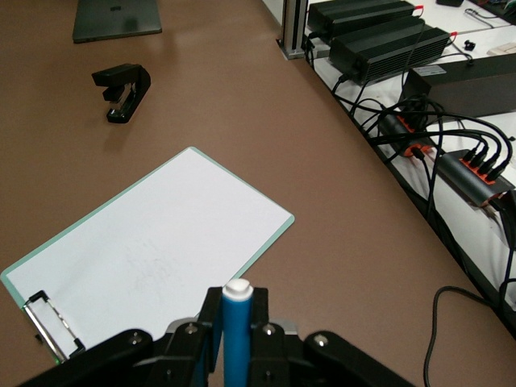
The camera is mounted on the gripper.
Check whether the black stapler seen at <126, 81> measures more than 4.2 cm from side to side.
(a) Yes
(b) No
a

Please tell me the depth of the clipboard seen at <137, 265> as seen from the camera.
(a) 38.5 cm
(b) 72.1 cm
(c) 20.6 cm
a

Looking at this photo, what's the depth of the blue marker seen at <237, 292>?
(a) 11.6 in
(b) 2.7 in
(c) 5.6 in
c

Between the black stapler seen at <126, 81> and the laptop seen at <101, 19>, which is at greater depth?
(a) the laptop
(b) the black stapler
a

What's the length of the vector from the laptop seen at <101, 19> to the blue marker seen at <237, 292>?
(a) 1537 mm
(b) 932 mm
b

